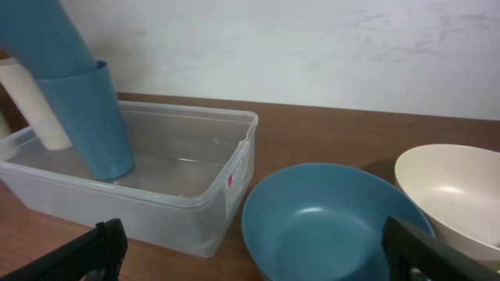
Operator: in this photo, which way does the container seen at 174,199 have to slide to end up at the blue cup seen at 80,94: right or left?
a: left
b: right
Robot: a
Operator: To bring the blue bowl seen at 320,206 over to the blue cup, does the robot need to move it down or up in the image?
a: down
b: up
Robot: b
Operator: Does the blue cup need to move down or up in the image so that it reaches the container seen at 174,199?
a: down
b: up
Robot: a
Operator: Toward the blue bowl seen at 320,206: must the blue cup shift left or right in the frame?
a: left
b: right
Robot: b
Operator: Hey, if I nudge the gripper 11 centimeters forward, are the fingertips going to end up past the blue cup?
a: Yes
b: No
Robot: b
